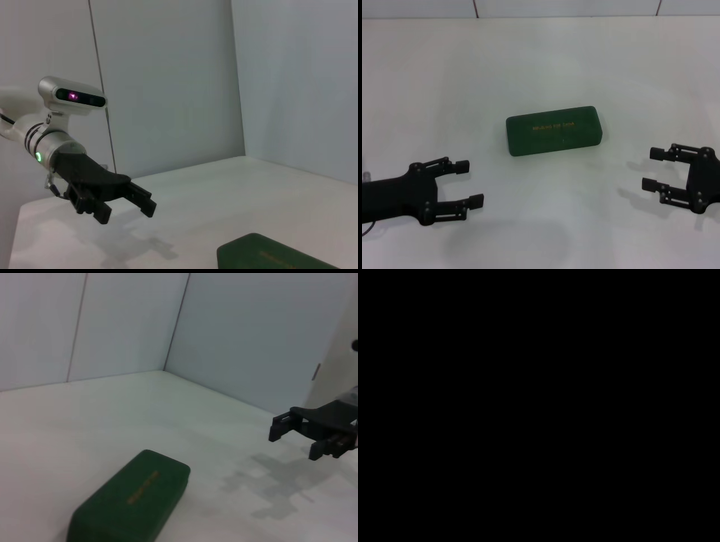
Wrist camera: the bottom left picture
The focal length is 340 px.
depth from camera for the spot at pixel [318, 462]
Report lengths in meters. From the viewpoint of this photo, the spot at pixel [318, 462] is 0.63 m away.
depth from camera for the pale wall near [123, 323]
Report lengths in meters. From the viewpoint of this photo, the pale wall near [123, 323] is 0.74 m away.
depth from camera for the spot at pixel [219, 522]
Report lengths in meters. From the viewpoint of this photo, the spot at pixel [219, 522] is 0.37 m away.
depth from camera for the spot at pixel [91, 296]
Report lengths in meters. From the viewpoint of this photo, the spot at pixel [91, 296] is 0.62 m away.
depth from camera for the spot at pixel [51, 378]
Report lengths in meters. From the viewpoint of this photo, the spot at pixel [51, 378] is 0.62 m away.
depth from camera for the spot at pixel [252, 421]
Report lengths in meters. From the viewpoint of this photo, the spot at pixel [252, 421] is 0.77 m away.
